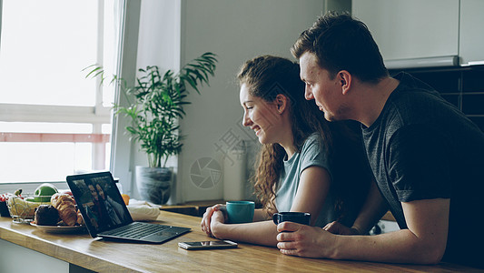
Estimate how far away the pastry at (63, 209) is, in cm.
183.8
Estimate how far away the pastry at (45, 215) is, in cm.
183.5
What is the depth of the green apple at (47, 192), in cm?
209.6
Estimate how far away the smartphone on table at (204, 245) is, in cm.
157.5
